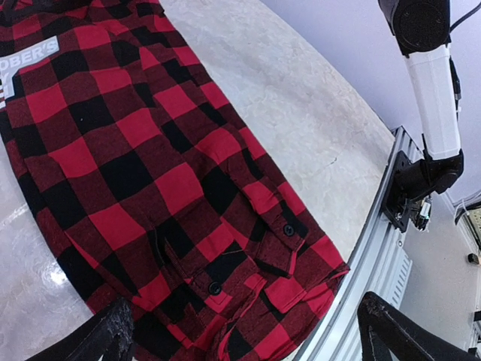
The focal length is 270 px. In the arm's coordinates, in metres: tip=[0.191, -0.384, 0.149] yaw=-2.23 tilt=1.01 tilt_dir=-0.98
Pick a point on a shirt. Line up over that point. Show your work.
Shirt: pixel (150, 165)
Going straight down, the gripper lands at: (174, 308)
Offset right in the picture ≈ -0.033 m
Offset up in the picture ≈ 0.121 m
Picture right, in the arm's axes = (cos(yaw), sin(yaw)) = (cos(-2.23), sin(-2.23)) = (-0.612, -0.790)
Picture up, in the arm's axes = (-sin(yaw), cos(yaw)) = (0.790, -0.612)
Move = offset right · picture right + offset up · picture up = -0.033 · (-0.612, -0.790) + 0.121 · (0.790, -0.612) = (0.116, -0.048) m
New position = tip + move = (0.191, -0.384) + (0.116, -0.048) = (0.307, -0.432) m
Length of the move = √(0.116² + (-0.048)²) = 0.126 m
Already lined up (within 0.02 m)? 0.126 ≥ 0.02, so no
